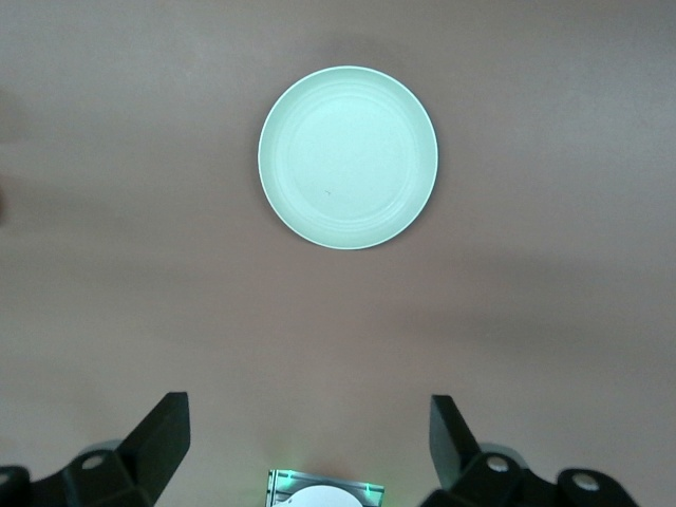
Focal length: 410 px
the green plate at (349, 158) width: 23 cm
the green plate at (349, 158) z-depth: 53 cm
